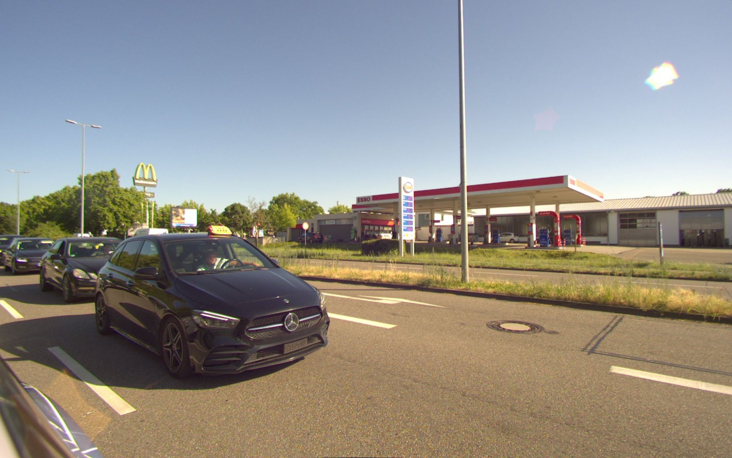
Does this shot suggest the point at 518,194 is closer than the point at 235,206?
Yes

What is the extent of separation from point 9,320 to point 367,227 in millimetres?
50746

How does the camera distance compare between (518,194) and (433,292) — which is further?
(518,194)

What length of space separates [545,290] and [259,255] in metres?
6.12

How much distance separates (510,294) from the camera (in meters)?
8.60

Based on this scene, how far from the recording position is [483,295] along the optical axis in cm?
875

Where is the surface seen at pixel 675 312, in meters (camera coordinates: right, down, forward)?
(5.40, 1.41, 6.51)

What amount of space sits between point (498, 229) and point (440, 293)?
40.2 meters

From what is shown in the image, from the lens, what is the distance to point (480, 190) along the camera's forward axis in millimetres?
35597

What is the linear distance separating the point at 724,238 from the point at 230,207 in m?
72.4

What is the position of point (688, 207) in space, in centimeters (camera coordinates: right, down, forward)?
(3735, -220, 4326)

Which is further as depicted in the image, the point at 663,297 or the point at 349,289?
the point at 349,289

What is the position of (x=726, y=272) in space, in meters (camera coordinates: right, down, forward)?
(14.66, 1.74, 15.22)

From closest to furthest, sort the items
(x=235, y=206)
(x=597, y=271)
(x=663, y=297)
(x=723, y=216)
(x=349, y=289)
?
(x=663, y=297) → (x=349, y=289) → (x=597, y=271) → (x=723, y=216) → (x=235, y=206)

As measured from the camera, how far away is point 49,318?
7.05m

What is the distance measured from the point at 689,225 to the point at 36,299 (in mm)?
57277

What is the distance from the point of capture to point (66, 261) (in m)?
9.14

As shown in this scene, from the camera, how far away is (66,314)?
7.42 metres

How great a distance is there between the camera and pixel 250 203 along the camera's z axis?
152ft

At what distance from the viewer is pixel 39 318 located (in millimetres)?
7124

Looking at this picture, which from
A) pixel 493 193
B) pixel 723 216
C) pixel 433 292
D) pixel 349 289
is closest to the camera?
pixel 433 292

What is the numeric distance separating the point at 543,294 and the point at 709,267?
17.2 metres

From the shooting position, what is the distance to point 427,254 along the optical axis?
30498mm
